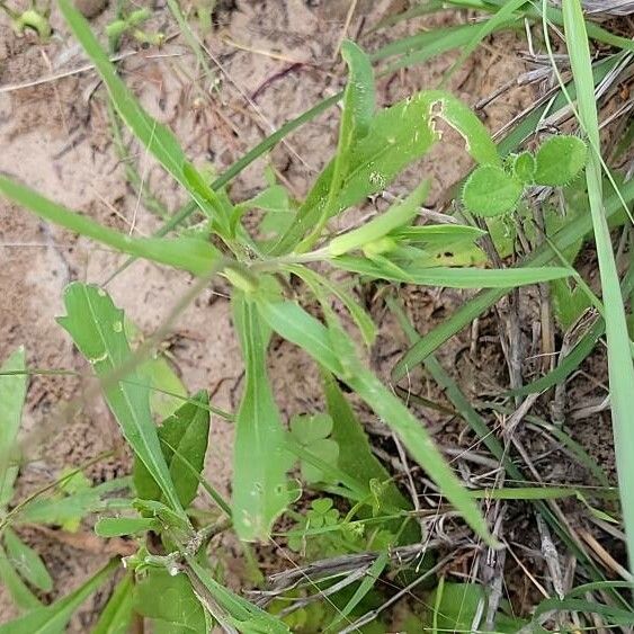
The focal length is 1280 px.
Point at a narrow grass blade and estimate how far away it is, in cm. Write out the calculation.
Position in the image: (496, 446)
Opposite edges: (387, 300), (622, 604)
Span in the image = sqrt((622 - 387)**2 + (604 - 300)**2) = 384 px
Actual span ~ 9.6 cm
Distance = focal length * actual span / span in the image = 1280 * 9.6 / 384 = 32.0 cm
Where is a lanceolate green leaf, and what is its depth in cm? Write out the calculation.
Position in the image: (375, 399)
Opposite edges: (271, 302), (490, 541)
Span in the image = sqrt((490 - 271)**2 + (541 - 302)**2) = 324 px
Actual span ~ 5.9 cm
Distance = focal length * actual span / span in the image = 1280 * 5.9 / 324 = 23.3 cm
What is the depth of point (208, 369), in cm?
35.1
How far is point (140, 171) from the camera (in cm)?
35.8
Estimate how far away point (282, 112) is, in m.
0.36
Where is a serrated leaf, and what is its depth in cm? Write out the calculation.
Position in the image: (257, 436)
Opposite edges: (248, 301), (261, 537)
Span in the image = sqrt((261 - 248)**2 + (537 - 301)**2) = 236 px
Actual span ~ 4.7 cm
Distance = focal length * actual span / span in the image = 1280 * 4.7 / 236 = 25.5 cm
